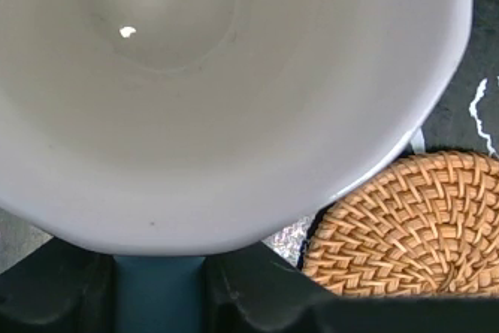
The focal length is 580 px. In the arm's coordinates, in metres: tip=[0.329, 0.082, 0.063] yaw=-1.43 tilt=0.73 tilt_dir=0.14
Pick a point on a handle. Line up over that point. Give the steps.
Handle: at (157, 329)
Where the gripper would land: (160, 194)
Error right in the image ~ 0.000 m
Error up in the image ~ -0.008 m
Image right, in the arm's axes = (cos(yaw), sin(yaw)) = (cos(-1.43), sin(-1.43)) = (0.140, -0.990)
Image up, in the arm's axes = (-sin(yaw), cos(yaw)) = (0.990, 0.140)
Move = error right * image right + error up * image up = 0.000 * (0.140, -0.990) + (-0.008) * (0.990, 0.140) = (-0.008, -0.001) m
New position = tip + move = (0.329, 0.082) + (-0.008, -0.001) = (0.321, 0.081) m
Length of the move = sqrt((-0.008)**2 + (-0.001)**2) = 0.008 m
Lined up before moving (within 0.02 m)? 0.008 < 0.02, so yes
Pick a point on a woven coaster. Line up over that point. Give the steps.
Woven coaster: at (445, 224)
Where the gripper would land: (160, 194)
Error right in the image ~ 0.098 m
Error up in the image ~ -0.023 m
Image right, in the arm's axes = (cos(yaw), sin(yaw)) = (cos(-1.43), sin(-1.43)) = (0.140, -0.990)
Image up, in the arm's axes = (-sin(yaw), cos(yaw)) = (0.990, 0.140)
Move = error right * image right + error up * image up = 0.098 * (0.140, -0.990) + (-0.023) * (0.990, 0.140) = (-0.009, -0.100) m
New position = tip + move = (0.329, 0.082) + (-0.009, -0.100) = (0.320, -0.018) m
Length of the move = sqrt((-0.009)**2 + (-0.100)**2) = 0.100 m
Lined up before moving (within 0.02 m)? 0.100 >= 0.02, so no
